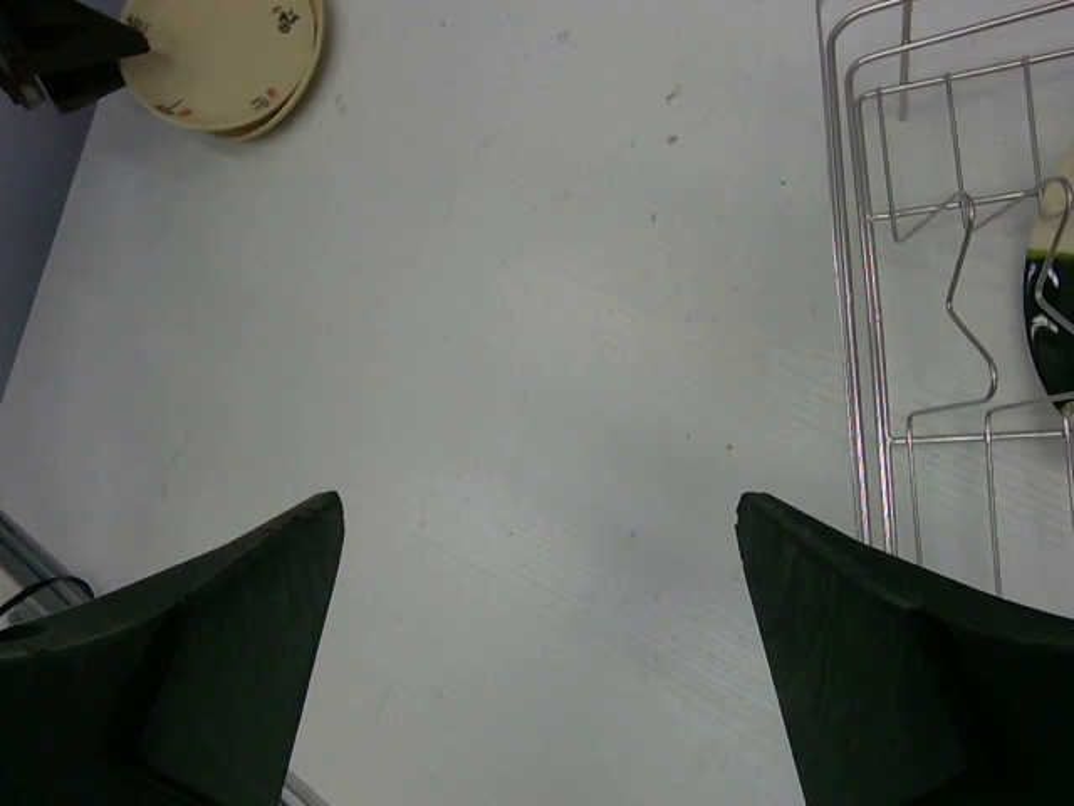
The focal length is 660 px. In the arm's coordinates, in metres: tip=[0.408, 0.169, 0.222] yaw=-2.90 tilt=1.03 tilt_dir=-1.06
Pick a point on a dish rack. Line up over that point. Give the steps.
Dish rack: pixel (948, 96)
Going straight down, the gripper lands at: (715, 499)
Gap right in the image ≈ 0.126 m
Gap up in the image ≈ 0.198 m
Image right, in the arm's axes = (cos(yaw), sin(yaw)) = (cos(-2.90), sin(-2.90)) = (-0.971, -0.239)
Image up, in the arm's axes = (-sin(yaw), cos(yaw)) = (0.239, -0.971)
Move = gap right × image right + gap up × image up = 0.126 × (-0.971, -0.239) + 0.198 × (0.239, -0.971) = (-0.075, -0.222) m
Goal = tip + move = (0.408, 0.169) + (-0.075, -0.222) = (0.333, -0.053) m
Distance to move = √((-0.075)² + (-0.222)²) = 0.234 m
Lined up already (within 0.02 m)? 0.234 ≥ 0.02, so no
